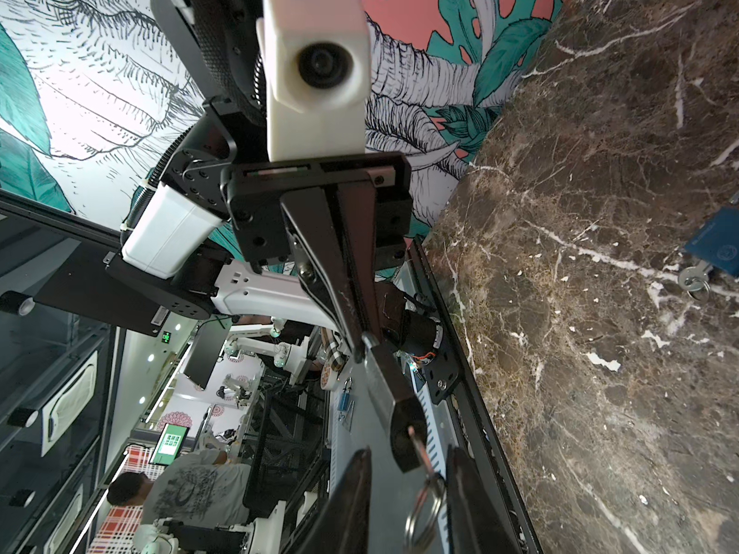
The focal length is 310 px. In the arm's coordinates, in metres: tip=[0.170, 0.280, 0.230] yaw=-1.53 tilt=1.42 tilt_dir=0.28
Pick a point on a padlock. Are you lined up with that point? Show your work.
Padlock: pixel (736, 237)
Going straight down, the gripper lands at: (417, 468)
Error right in the picture ≈ 0.109 m
Error up in the picture ≈ 0.137 m
Picture right, in the arm's axes = (cos(yaw), sin(yaw)) = (cos(-1.53), sin(-1.53)) = (0.041, -0.999)
Picture up, in the arm's axes = (-sin(yaw), cos(yaw)) = (0.999, 0.041)
Move = error right · picture right + error up · picture up = 0.109 · (0.041, -0.999) + 0.137 · (0.999, 0.041) = (0.141, -0.103) m
Goal = tip + move = (0.170, 0.280) + (0.141, -0.103) = (0.311, 0.177) m
Length of the move = √(0.141² + (-0.103)²) = 0.175 m
Lined up (within 0.02 m)? 0.175 ≥ 0.02, so no
